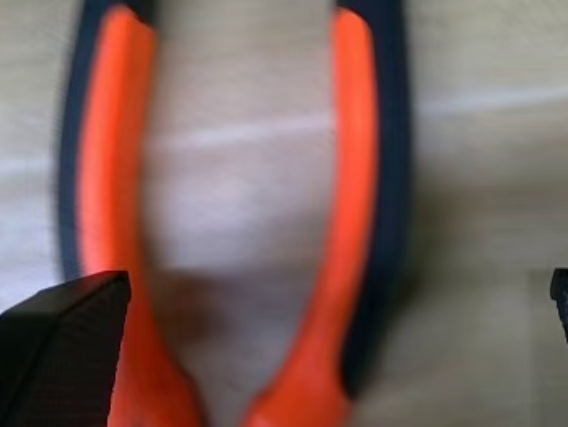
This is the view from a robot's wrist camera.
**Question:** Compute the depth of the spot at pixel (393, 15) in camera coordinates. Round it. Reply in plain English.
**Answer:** From where the picture was taken, the spot at pixel (393, 15) is about 12 centimetres away.

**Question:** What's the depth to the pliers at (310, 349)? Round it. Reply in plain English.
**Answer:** Judging by eye, the pliers at (310, 349) are 11 centimetres from the camera.

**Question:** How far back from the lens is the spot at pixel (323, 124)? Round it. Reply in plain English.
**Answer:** From where the picture was taken, the spot at pixel (323, 124) is about 13 centimetres away.

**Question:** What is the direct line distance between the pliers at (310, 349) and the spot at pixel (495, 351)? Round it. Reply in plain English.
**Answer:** The spot at pixel (495, 351) lies at a distance from the pliers at (310, 349) of about 4 centimetres.

